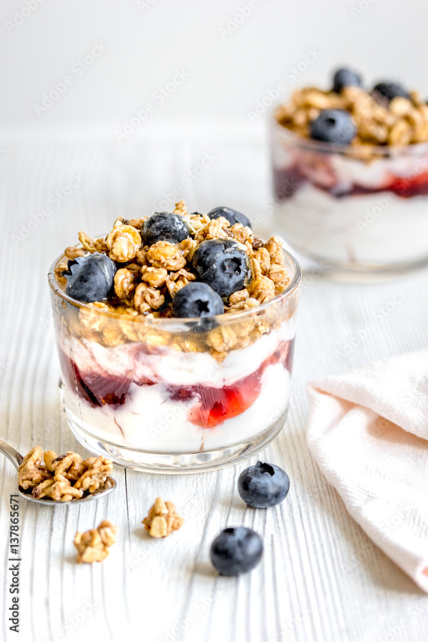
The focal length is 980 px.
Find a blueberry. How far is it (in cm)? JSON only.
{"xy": [221, 265], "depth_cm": 33.4}
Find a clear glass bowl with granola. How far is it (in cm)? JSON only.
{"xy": [176, 338], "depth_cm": 31.9}
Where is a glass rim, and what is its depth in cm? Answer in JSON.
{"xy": [178, 320], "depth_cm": 31.7}
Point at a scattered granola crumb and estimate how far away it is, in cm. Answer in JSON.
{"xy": [95, 542], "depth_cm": 31.9}
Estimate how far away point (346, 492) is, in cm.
34.0
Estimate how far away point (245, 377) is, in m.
0.333
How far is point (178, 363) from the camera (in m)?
0.322
